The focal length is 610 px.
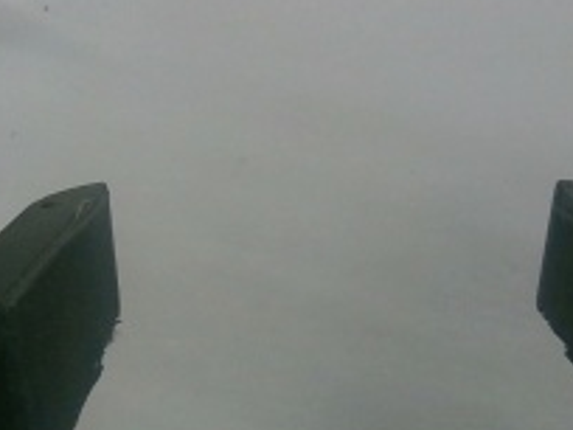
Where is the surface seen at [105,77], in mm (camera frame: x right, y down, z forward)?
(-60, -45, 202)

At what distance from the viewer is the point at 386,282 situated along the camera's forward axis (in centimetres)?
16.0

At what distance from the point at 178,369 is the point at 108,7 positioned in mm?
138

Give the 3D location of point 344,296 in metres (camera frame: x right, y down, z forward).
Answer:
(0.015, 0.021, 0.159)

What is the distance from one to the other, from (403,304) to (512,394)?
0.033 meters

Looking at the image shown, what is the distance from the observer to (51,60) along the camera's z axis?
0.679ft

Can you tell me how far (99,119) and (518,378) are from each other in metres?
0.142

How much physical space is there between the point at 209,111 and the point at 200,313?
2.68 inches

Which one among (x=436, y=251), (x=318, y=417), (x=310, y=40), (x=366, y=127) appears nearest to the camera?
(x=318, y=417)

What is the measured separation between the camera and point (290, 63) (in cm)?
20.3

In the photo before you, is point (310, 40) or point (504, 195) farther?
point (310, 40)

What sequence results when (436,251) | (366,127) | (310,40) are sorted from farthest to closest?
(310,40) > (366,127) > (436,251)

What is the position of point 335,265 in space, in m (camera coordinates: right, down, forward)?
(0.013, 0.014, 0.164)

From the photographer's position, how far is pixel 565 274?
9.0 cm

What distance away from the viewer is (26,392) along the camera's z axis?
0.224 feet

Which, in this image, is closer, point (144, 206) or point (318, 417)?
point (318, 417)

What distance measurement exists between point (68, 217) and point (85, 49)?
0.467 feet

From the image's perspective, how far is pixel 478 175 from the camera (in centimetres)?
17.7

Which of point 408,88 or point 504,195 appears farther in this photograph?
point 408,88

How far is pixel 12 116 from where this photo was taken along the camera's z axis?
195mm

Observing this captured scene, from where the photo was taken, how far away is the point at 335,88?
19.6 cm

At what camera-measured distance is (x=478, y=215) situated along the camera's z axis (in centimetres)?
17.0

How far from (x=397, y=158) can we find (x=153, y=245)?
75mm
